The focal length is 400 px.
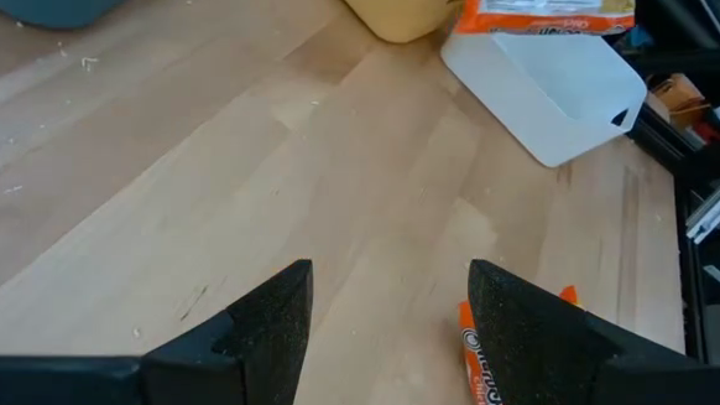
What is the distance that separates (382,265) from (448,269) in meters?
0.059

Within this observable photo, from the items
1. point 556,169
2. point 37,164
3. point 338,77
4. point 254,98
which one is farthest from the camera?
point 556,169

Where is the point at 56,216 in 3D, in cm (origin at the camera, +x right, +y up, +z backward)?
(-16.5, -0.7, -21.2)

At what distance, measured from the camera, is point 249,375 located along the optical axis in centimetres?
6.1

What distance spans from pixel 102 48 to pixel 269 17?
143 mm

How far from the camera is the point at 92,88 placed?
9.99 inches

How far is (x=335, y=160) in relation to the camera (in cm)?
31.6

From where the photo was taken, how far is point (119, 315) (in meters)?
0.205

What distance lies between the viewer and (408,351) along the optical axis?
0.270m

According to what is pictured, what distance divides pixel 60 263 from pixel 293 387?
0.185 meters

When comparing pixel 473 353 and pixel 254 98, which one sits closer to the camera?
pixel 473 353

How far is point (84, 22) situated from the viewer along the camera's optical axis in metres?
0.258

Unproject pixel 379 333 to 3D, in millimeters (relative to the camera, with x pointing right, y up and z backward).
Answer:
(13, -87, -265)

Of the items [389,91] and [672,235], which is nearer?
[389,91]

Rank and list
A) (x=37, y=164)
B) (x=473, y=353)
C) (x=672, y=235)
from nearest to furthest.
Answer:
1. (x=37, y=164)
2. (x=473, y=353)
3. (x=672, y=235)

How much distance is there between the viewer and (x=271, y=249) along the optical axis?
25.9 centimetres

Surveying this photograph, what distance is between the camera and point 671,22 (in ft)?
2.500

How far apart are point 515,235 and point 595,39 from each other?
243 millimetres

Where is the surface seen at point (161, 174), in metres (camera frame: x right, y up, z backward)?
(-0.125, 0.018, -0.249)

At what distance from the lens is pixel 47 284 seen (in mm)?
198

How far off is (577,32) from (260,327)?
0.363 metres

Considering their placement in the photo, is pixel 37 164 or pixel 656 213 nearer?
pixel 37 164

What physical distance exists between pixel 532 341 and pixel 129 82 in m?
0.290
